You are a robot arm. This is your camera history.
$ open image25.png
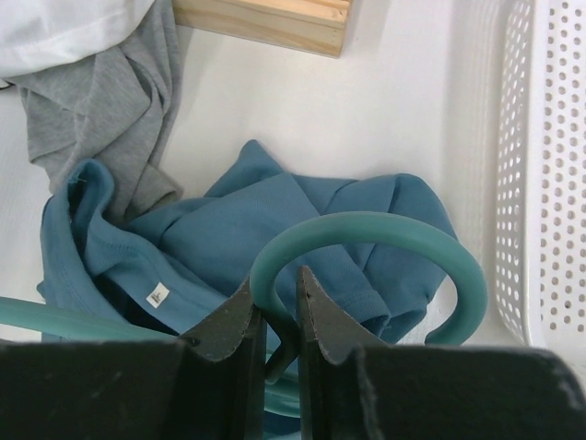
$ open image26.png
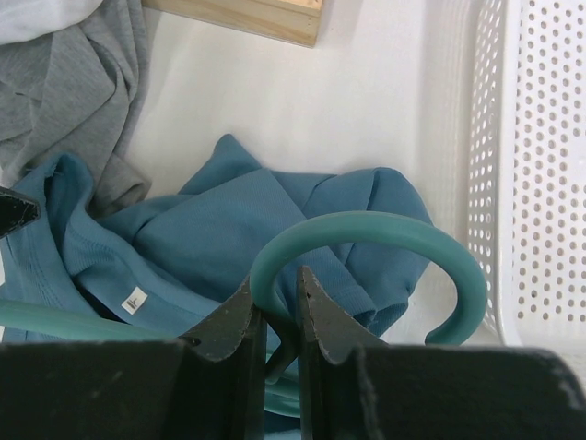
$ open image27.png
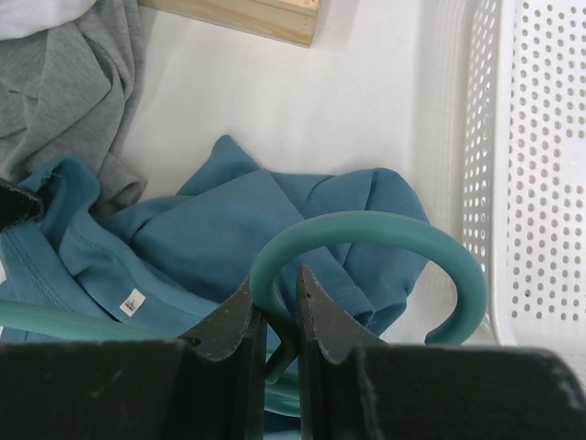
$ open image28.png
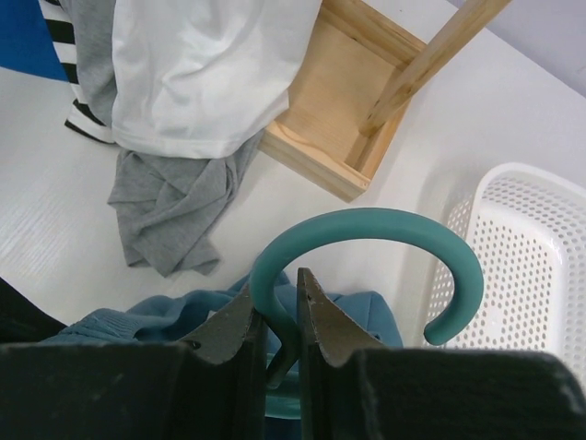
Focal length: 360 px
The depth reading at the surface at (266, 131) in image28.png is 40 cm.
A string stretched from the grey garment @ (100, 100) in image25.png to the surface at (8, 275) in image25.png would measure 18 cm.
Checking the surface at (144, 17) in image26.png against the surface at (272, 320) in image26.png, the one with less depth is the surface at (272, 320) in image26.png.
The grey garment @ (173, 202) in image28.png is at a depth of 38 cm.
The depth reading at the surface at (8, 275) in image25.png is 31 cm.
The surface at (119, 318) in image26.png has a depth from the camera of 24 cm.
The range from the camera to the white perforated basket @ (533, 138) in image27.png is 31 cm.
